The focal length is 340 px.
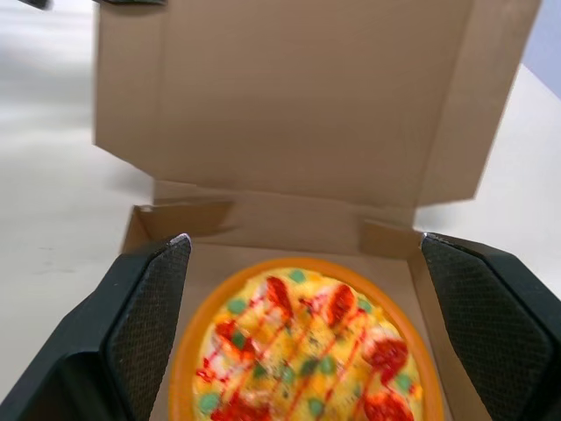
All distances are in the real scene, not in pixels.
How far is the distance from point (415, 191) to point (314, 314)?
0.114 m

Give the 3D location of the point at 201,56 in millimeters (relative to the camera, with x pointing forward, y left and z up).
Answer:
(205, 46, 92)

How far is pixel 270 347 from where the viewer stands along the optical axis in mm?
210

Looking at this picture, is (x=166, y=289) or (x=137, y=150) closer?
(x=166, y=289)

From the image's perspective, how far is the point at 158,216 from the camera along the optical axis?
0.236m

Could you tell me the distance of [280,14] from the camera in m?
0.195

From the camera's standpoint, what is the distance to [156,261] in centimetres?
7.5

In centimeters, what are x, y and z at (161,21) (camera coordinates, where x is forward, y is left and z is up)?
(19.5, 6.7, 10.7)

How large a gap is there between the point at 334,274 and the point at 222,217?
0.091m

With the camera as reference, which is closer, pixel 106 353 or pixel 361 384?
pixel 106 353

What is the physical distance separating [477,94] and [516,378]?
0.207 metres

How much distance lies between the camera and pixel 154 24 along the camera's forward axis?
0.196m

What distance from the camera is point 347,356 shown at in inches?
8.41

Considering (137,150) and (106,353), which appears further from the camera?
(137,150)

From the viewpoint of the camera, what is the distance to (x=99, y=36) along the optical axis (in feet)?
0.648

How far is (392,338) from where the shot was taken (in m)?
0.223

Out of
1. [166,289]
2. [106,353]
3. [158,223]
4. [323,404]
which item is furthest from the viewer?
[158,223]

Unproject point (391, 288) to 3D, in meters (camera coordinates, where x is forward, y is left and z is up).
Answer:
(0.270, -0.087, -0.060)

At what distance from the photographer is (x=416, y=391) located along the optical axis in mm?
207

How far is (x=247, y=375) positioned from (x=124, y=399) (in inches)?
5.95

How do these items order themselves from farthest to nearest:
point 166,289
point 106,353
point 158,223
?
point 158,223 → point 166,289 → point 106,353

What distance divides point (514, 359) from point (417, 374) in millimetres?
172
